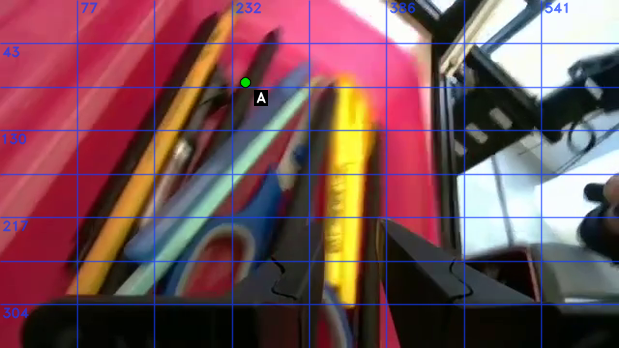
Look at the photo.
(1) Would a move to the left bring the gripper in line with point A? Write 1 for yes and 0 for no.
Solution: 1
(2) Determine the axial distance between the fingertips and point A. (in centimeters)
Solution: 8.5 centimeters
